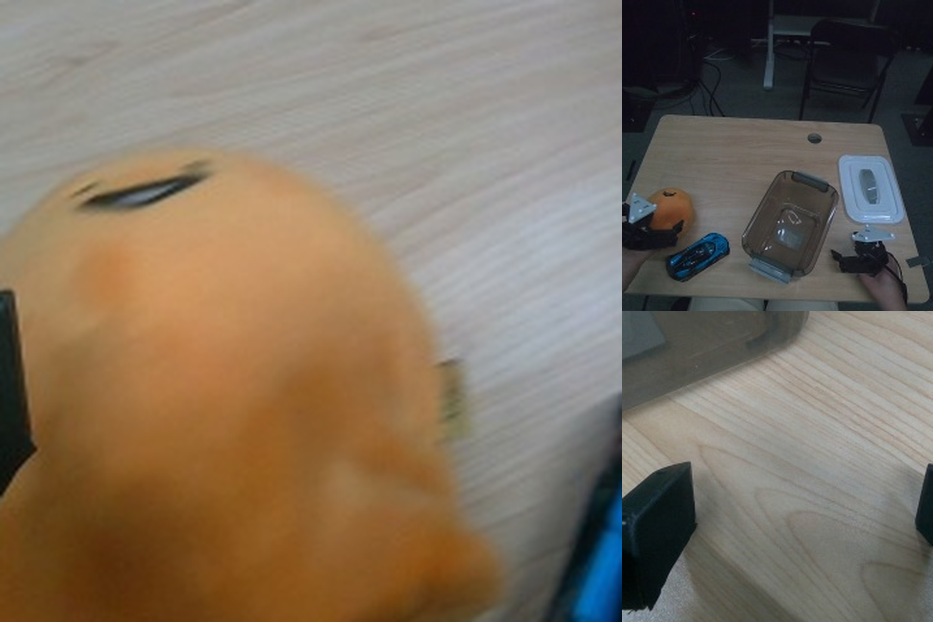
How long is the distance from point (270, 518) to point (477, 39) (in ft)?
0.859

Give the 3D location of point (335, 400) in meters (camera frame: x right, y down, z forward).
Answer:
(0.005, 0.018, 0.136)

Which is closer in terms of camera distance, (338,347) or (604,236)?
(338,347)

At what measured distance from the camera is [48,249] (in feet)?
0.457

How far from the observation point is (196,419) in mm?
121

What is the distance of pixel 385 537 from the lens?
0.131 m

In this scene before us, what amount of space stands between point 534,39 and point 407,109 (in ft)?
0.243

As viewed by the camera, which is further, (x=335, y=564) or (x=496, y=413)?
(x=496, y=413)

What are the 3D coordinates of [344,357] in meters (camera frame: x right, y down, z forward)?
(0.007, 0.010, 0.140)

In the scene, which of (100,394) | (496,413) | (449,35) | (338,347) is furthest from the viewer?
(449,35)

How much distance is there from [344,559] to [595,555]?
8.0cm

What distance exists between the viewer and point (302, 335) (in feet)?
0.444

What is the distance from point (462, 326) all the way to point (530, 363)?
0.025 m

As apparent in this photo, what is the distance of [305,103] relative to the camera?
0.295m

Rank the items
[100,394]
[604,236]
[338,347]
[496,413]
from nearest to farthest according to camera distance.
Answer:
[100,394] → [338,347] → [496,413] → [604,236]

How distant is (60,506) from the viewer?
0.116 metres

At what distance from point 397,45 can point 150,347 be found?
0.789 feet

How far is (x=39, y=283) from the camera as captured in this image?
0.442ft

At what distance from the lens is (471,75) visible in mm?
297

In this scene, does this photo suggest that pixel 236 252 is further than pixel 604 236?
No

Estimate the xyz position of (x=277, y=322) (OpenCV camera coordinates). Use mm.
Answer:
(-7, 2, 133)

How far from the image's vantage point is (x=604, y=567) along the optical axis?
0.168 meters

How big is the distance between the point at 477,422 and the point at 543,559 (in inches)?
1.70
